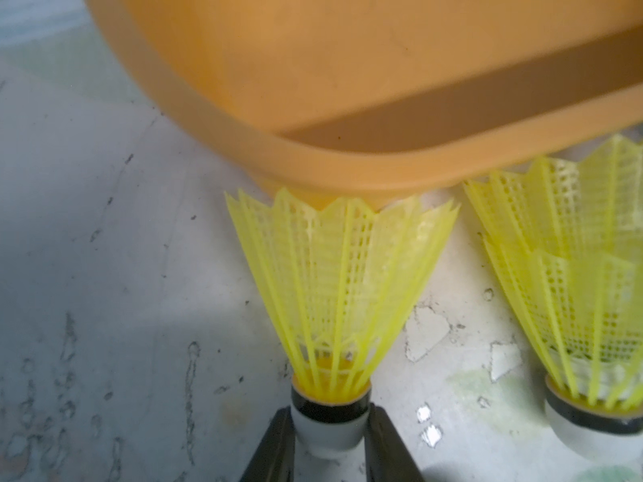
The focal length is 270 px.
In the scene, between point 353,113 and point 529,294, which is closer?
point 529,294

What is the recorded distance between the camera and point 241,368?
0.325 ft

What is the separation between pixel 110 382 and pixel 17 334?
0.125ft

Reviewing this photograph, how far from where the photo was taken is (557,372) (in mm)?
87

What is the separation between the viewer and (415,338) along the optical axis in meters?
0.103

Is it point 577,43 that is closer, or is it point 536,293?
point 536,293

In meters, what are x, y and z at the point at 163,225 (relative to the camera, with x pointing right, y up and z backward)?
(-0.061, 0.005, -0.107)

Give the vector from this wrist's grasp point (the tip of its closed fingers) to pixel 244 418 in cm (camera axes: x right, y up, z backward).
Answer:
(-3.1, -0.5, -0.5)

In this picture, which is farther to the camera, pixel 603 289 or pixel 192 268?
pixel 192 268

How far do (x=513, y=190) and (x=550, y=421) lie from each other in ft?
0.264

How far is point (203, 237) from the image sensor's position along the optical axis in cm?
10.7

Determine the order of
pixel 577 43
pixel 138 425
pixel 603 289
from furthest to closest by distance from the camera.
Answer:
1. pixel 577 43
2. pixel 138 425
3. pixel 603 289

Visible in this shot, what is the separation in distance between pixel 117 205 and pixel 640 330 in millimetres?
177

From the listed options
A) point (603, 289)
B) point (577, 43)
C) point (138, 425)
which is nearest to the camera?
point (603, 289)

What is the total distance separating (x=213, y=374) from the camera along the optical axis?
0.324ft

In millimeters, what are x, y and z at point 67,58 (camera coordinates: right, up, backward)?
(-101, 68, -115)

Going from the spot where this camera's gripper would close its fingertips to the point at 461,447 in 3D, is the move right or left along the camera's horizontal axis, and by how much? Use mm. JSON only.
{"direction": "right", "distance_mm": 51}

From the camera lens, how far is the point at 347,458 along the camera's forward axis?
0.096 m

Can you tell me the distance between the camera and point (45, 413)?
9.5 centimetres

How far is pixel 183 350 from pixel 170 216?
0.048 m

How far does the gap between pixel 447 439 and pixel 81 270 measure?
152 mm

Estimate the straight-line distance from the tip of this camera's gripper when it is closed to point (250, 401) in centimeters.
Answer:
3.0

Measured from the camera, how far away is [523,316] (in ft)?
0.299

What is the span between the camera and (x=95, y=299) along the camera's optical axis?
0.102 meters

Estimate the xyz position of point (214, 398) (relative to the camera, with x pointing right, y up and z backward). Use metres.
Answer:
(-0.039, -0.054, -0.098)

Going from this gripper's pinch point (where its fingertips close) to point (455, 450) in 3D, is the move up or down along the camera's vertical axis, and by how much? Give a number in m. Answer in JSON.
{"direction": "down", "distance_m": 0.019}

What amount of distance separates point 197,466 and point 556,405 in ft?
0.423
